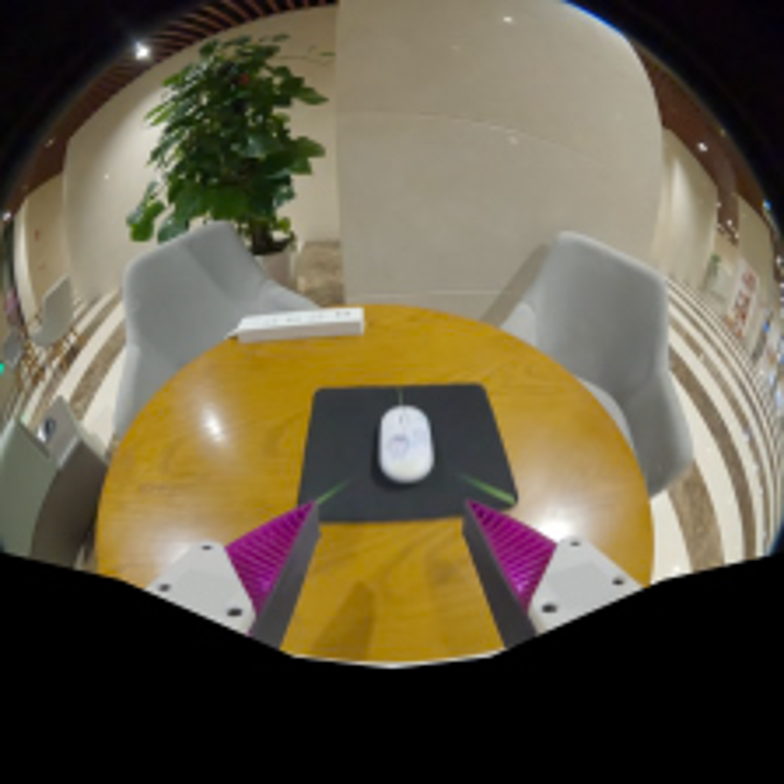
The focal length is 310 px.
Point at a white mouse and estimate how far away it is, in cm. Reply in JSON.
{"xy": [404, 439], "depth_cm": 34.7}
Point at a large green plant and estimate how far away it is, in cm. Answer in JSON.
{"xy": [218, 159], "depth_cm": 92.0}
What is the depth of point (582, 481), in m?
0.326
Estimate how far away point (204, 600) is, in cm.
6.1
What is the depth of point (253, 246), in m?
1.515
